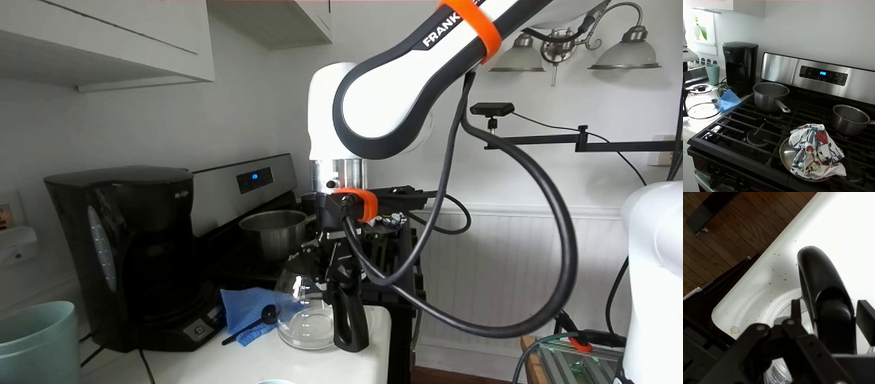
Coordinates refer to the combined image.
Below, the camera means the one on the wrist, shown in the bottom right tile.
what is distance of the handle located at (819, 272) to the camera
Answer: 170 mm
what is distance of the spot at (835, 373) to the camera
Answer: 73 mm
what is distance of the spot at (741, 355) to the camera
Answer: 95 mm
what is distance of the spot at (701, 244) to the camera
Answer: 1200 mm
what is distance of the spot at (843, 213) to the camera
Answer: 248 mm
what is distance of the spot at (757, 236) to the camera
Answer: 1172 mm
